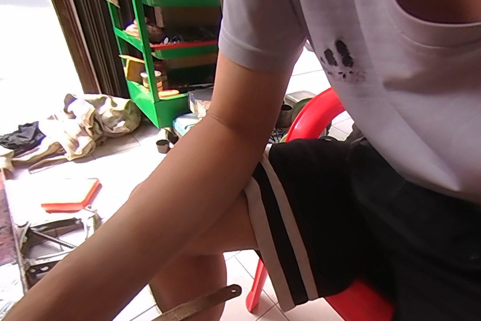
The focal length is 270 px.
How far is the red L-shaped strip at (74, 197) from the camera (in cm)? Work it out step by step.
Endpoints: (41, 206), (100, 183)
True size ≈ 23.0 cm
Size in pixels = √((100 - 41)² + (206 - 183)²) = 63 px
Depth = focal length · true size / size in pixels = 270 · 23.0 / 63 = 98.6 cm
